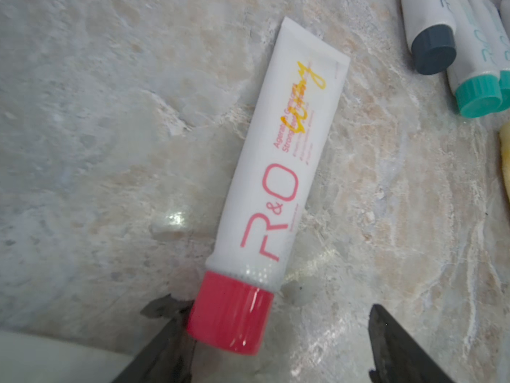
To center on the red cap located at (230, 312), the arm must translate left.
